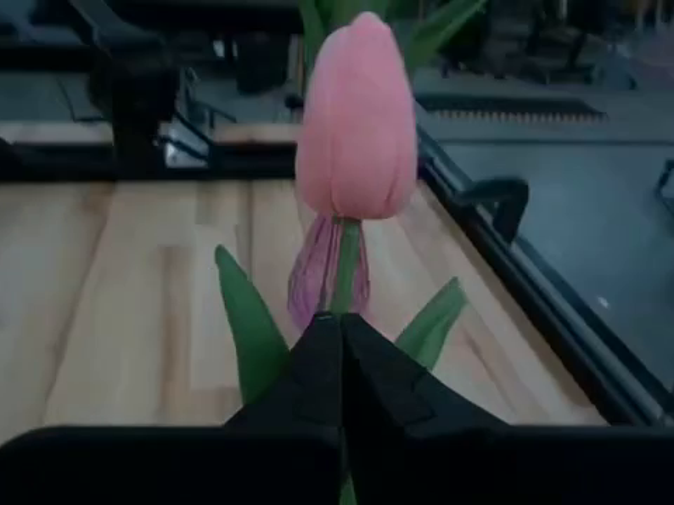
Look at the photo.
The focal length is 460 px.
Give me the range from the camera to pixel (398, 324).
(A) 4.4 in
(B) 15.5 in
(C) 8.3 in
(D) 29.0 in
(B) 15.5 in
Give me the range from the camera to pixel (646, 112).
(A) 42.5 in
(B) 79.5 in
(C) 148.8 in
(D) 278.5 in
(C) 148.8 in
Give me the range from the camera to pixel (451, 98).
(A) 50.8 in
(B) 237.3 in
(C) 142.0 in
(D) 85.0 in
(C) 142.0 in
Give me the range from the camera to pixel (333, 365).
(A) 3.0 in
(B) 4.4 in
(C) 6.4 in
(A) 3.0 in
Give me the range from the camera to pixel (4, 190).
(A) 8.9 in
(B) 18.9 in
(B) 18.9 in
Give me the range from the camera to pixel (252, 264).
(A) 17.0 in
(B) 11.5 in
(A) 17.0 in
